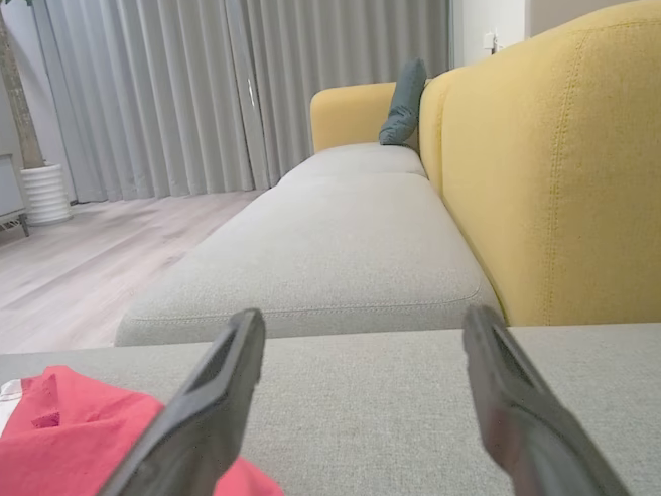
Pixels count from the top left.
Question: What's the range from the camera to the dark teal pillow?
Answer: 95 inches.

